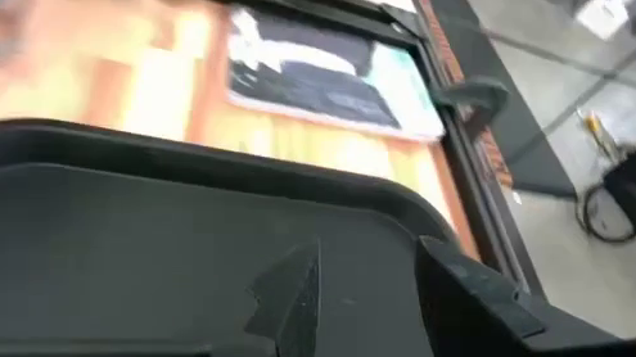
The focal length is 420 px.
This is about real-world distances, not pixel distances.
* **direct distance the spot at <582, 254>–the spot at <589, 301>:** 22.9 centimeters.
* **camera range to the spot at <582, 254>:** 168.6 centimeters.
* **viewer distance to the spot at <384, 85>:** 44.6 centimeters.
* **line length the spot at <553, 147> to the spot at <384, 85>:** 206.6 centimeters.
